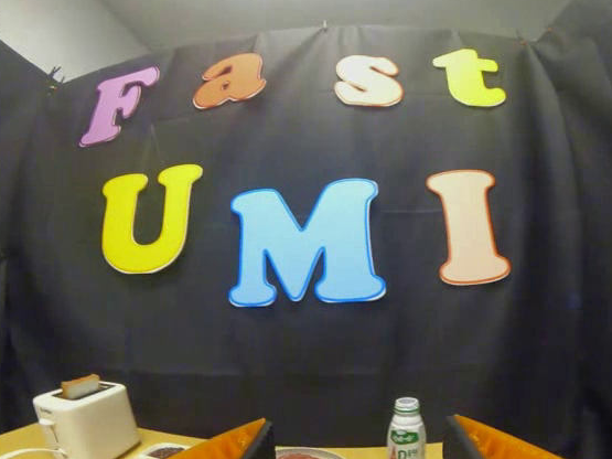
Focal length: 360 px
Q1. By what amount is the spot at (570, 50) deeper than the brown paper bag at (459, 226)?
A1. No brown paper bag in view, so I can't say.

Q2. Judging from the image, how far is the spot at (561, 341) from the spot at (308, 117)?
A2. roughly 892 millimetres

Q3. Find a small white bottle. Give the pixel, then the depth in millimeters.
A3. (405, 444), 428 millimetres

